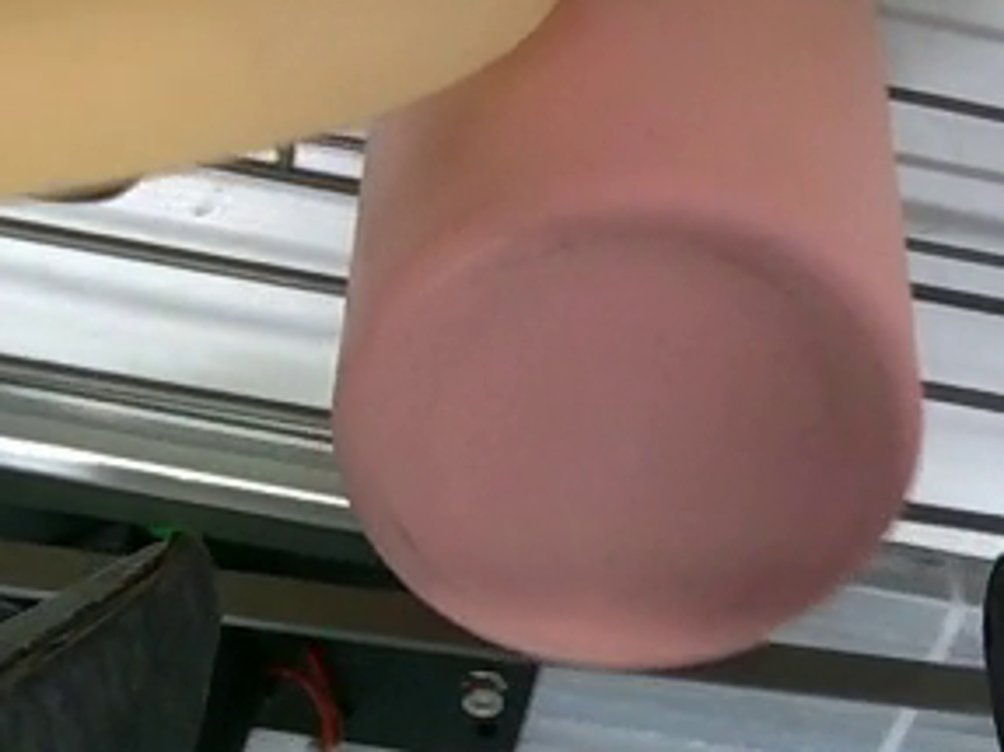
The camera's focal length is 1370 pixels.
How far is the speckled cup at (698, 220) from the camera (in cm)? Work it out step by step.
True size ≈ 5.6 cm
Opposite edges: (362, 220), (900, 220)
Size in the image = 900 - 362 = 538 px
Distance = focal length × true size / size in the image = 1370 × 5.6 / 538 = 14.3 cm
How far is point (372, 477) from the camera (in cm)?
13.9
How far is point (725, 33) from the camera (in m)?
0.15
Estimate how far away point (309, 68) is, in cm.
10.4
